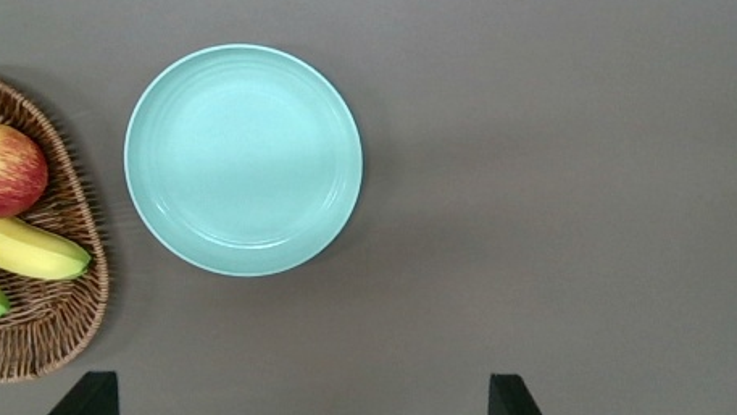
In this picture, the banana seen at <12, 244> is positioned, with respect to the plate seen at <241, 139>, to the left.
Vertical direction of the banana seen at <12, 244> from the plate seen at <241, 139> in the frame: down
